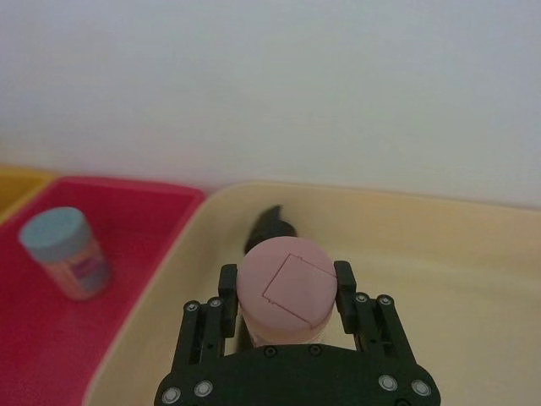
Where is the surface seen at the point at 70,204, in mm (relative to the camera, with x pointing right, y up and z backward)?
(-226, -1, -370)

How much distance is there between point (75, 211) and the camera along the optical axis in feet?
0.959

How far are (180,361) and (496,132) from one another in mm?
260

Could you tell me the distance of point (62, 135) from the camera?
1.176 feet

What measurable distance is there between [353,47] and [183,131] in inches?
6.77

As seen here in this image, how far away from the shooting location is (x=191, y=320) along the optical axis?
14.2cm

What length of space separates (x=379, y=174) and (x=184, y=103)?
0.184 meters

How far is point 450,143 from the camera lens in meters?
0.256

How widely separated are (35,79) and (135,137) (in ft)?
0.346

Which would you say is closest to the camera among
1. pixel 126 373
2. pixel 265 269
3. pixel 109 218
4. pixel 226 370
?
pixel 226 370

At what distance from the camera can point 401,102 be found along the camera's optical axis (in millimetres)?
243

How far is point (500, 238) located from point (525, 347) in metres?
0.088

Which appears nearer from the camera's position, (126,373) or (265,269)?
(265,269)

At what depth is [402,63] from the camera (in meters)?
0.224

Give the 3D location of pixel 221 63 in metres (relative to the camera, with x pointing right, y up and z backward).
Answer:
(-0.040, 0.111, -0.262)

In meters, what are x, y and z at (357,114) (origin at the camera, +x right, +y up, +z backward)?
(0.066, 0.069, -0.258)

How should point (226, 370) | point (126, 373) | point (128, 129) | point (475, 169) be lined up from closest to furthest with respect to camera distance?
point (226, 370) → point (126, 373) → point (475, 169) → point (128, 129)

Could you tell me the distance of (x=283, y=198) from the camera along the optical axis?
0.315 meters

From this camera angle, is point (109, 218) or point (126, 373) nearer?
point (126, 373)

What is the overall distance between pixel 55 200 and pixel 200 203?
6.58 inches

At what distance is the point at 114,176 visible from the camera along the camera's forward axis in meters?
0.381

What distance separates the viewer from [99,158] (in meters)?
0.370

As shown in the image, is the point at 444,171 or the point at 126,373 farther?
the point at 444,171
